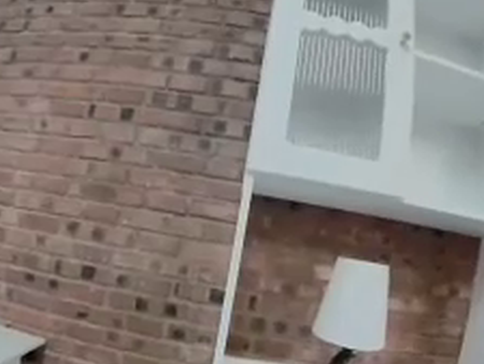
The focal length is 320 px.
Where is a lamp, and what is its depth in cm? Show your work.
Location: (351, 319)
Opposite edges: (315, 319), (386, 325)
Size in pixels = √((386 - 315)² + (325 - 319)²) = 71 px
Physical size ≈ 14.7 cm
Distance from the camera = focal length · physical size / size in pixels = 320 · 14.7 / 71 = 66.3 cm
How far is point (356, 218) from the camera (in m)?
0.89
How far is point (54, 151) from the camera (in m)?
0.91
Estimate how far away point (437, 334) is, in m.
0.88
